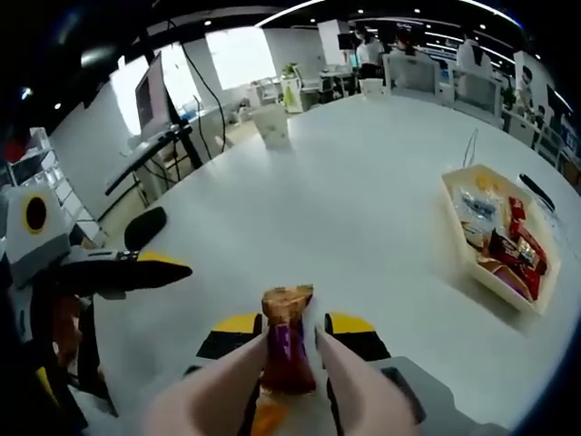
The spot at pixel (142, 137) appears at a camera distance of 52.2cm.
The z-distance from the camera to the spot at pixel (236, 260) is 18.9cm.
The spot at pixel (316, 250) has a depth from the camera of 17.8cm.
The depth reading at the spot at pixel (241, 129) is 329.7cm.
